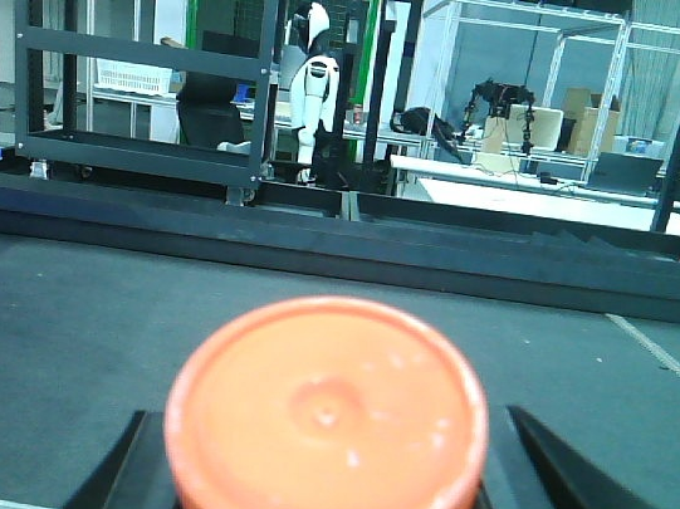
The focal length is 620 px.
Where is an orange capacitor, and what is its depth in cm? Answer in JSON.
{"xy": [326, 427], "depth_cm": 8.6}
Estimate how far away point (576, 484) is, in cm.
8.4
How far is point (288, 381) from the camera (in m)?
0.092
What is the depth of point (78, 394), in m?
0.625
